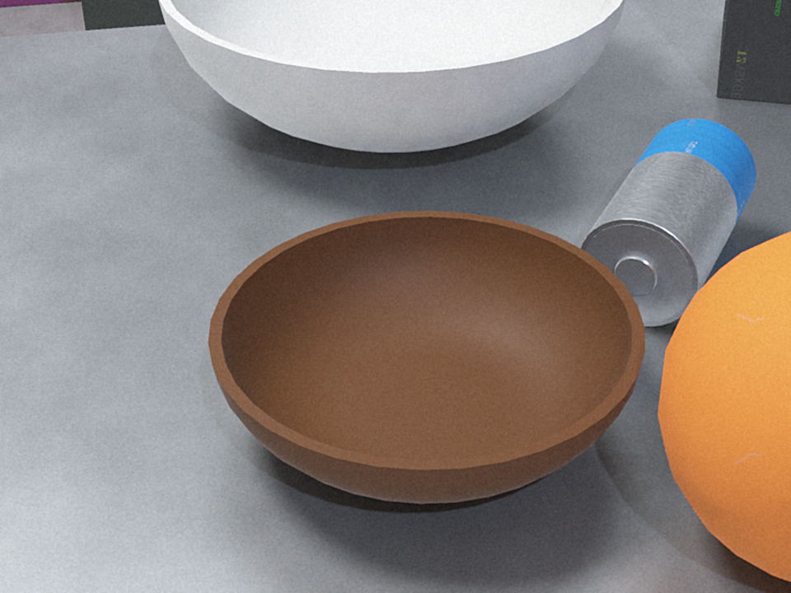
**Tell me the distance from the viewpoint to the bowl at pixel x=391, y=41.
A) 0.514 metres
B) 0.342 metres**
A

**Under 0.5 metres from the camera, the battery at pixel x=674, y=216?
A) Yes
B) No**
A

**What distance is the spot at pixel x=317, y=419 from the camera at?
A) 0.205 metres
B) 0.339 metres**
B

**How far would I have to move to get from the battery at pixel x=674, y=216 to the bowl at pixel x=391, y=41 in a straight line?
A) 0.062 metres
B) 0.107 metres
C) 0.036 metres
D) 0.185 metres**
D

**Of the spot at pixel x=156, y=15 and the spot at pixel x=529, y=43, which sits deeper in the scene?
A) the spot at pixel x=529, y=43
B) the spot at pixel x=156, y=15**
B

